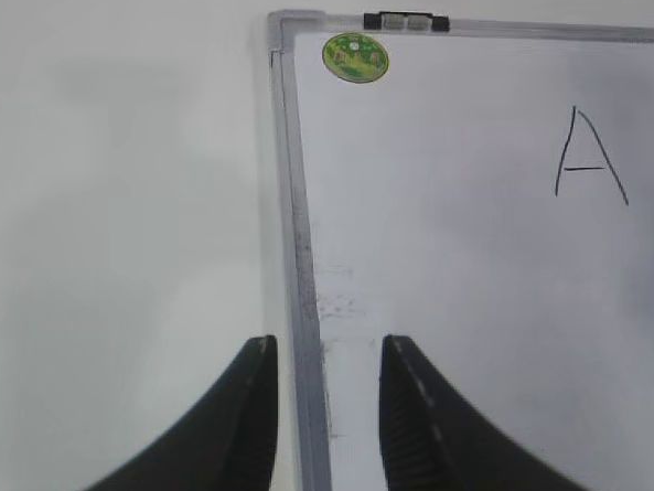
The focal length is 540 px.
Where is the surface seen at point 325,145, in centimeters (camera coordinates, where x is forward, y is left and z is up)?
(39.6, 0.1, 7.4)

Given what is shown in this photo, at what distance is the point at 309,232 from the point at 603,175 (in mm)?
236

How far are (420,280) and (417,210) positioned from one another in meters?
0.05

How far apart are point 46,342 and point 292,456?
0.498ft

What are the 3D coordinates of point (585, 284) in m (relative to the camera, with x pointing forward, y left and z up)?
(0.372, -0.174, -0.026)

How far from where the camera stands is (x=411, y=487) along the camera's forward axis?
90mm

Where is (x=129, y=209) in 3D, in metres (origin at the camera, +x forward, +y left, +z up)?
(0.354, 0.129, 0.024)

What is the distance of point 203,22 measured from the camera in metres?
0.44

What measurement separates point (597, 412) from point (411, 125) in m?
0.23

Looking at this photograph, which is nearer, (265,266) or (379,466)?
(379,466)

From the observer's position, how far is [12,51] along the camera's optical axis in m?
0.40

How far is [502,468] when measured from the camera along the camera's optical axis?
2.81 inches

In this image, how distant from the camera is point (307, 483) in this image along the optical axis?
289 millimetres

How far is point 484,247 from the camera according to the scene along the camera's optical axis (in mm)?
373

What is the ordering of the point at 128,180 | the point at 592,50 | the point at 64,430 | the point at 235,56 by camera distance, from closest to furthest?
the point at 64,430
the point at 128,180
the point at 235,56
the point at 592,50

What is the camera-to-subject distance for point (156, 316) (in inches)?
12.76

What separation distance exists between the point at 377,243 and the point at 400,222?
2.4 centimetres

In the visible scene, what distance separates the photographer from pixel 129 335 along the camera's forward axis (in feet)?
1.04

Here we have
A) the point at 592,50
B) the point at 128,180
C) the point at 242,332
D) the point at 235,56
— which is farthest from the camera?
the point at 592,50

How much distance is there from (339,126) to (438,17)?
0.16 m

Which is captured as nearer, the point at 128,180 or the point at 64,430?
the point at 64,430

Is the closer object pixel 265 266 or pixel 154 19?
pixel 265 266

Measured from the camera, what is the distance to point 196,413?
0.282ft
